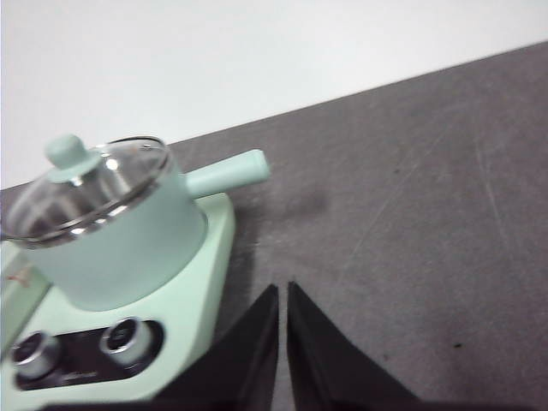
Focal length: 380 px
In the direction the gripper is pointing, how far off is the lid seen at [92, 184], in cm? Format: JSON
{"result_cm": 23.1}
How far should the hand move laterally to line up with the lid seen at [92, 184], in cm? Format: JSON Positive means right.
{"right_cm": -17.2}
